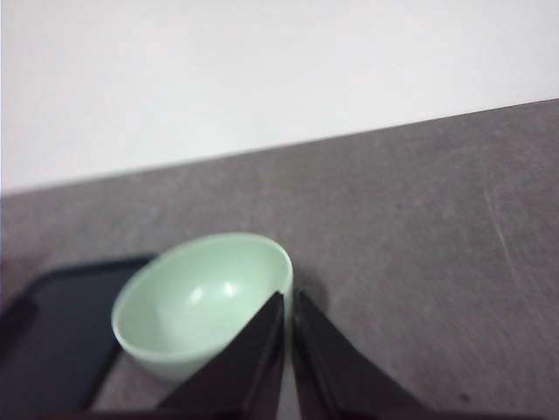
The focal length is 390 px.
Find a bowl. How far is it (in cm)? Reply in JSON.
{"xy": [187, 304], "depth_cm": 30.9}
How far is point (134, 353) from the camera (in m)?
0.22
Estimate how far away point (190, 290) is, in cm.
31.4
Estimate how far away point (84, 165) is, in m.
0.78
